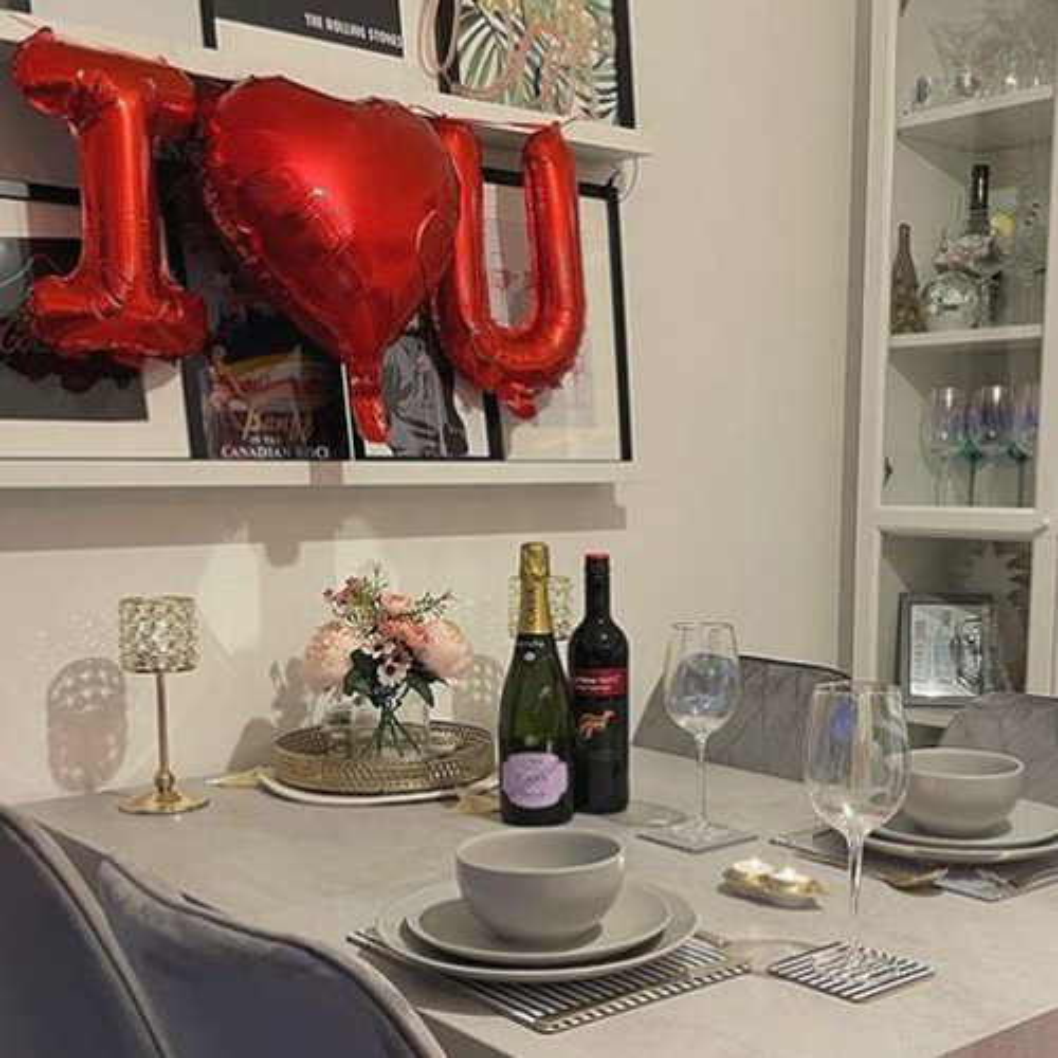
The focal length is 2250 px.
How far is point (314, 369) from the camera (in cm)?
263.4
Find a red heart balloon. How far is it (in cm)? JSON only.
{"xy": [335, 214], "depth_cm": 241.5}
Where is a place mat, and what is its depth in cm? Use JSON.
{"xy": [587, 993], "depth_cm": 181.7}
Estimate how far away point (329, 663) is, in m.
2.512
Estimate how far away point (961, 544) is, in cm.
322.0
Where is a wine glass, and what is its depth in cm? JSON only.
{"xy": [855, 779], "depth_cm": 190.1}
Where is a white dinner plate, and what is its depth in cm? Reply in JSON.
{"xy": [527, 976], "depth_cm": 181.2}
